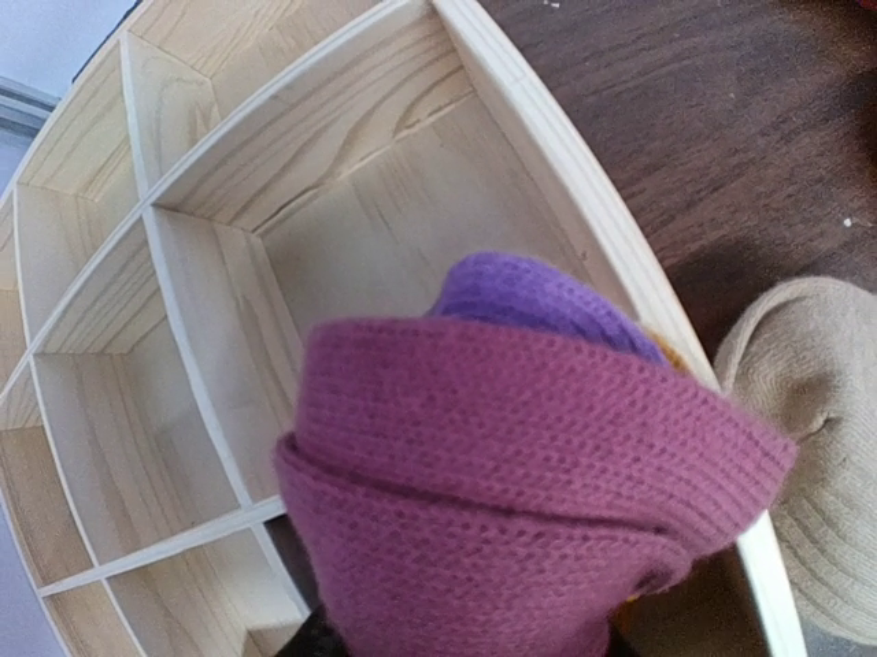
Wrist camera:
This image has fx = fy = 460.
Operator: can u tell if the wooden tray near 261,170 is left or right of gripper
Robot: left
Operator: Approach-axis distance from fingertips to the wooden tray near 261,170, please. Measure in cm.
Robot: 5.5 centimetres
